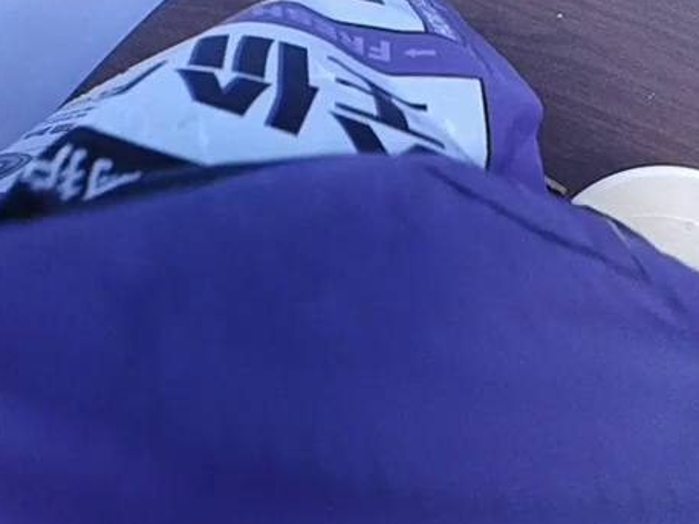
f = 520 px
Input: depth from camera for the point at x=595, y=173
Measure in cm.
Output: 25.9 centimetres.
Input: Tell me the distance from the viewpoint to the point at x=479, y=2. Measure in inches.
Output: 13.6 inches.
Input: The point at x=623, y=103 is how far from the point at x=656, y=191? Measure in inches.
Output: 4.0 inches.
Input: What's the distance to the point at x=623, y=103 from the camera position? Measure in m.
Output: 0.272 metres.
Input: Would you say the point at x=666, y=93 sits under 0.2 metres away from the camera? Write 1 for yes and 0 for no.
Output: 0
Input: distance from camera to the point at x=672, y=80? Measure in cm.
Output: 26.9 centimetres.
